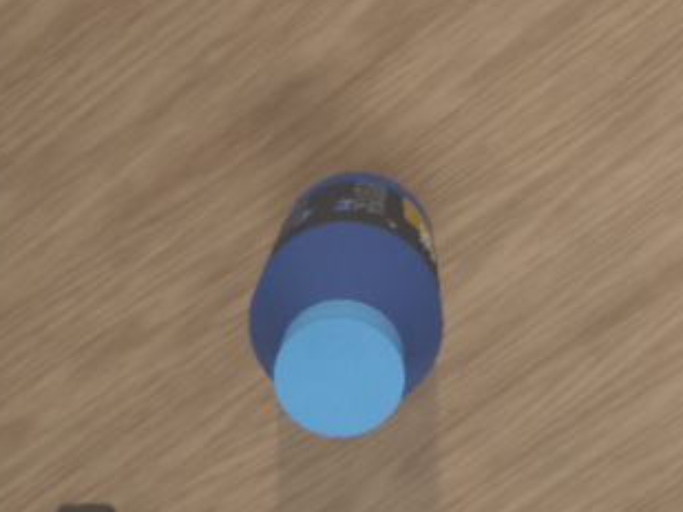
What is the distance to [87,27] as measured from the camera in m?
0.330

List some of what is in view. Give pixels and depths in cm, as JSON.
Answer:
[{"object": "bottle", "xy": [348, 303], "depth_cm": 23.8}]

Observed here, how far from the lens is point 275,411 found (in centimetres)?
36.3

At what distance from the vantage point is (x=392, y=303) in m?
0.247

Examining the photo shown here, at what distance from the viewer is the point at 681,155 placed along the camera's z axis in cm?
32.8
